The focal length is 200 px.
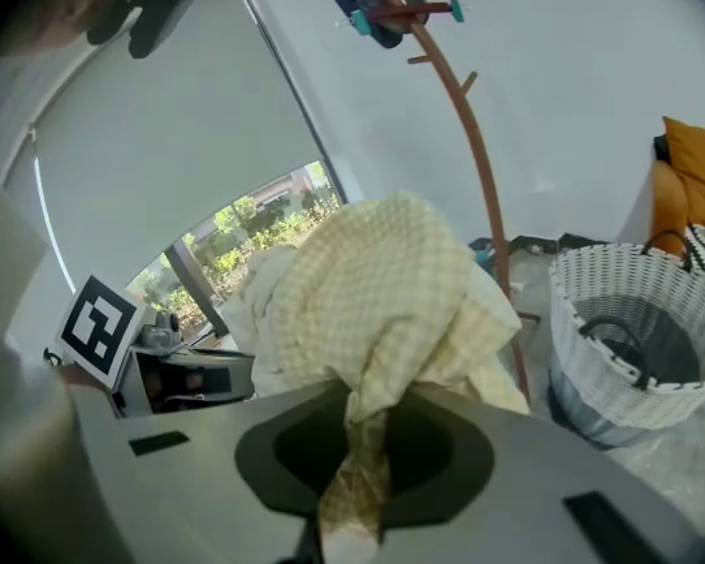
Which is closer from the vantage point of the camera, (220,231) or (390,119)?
(390,119)

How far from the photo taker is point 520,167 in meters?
0.816

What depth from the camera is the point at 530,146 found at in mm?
705

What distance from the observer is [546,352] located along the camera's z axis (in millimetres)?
498

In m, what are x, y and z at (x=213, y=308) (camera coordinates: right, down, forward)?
(-0.701, 0.128, 0.893)

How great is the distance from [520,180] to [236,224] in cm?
170.6

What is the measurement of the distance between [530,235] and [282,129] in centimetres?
153.5

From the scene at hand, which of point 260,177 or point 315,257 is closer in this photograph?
point 315,257

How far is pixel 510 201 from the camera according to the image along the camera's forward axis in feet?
3.022

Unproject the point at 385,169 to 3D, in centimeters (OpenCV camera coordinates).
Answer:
(13.0, -45.9, 73.6)

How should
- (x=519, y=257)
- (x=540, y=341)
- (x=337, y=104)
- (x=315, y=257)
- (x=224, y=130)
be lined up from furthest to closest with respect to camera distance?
(x=519, y=257), (x=224, y=130), (x=337, y=104), (x=540, y=341), (x=315, y=257)

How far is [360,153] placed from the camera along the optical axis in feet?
2.276

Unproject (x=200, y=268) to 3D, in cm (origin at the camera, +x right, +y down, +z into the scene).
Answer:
(-81.8, -7.1, 93.3)

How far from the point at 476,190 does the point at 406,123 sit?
49.2 cm

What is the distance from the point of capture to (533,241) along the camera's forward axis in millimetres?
939

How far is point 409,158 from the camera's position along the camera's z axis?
0.745 m

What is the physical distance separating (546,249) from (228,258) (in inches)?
74.27

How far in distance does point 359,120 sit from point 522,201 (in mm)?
1061

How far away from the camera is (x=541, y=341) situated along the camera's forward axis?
53.9 centimetres

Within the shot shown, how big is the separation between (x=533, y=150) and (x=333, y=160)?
108.7 cm

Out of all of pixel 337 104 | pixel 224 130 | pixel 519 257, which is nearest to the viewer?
pixel 337 104

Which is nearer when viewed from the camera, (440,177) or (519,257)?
(440,177)

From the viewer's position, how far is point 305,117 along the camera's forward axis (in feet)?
2.518
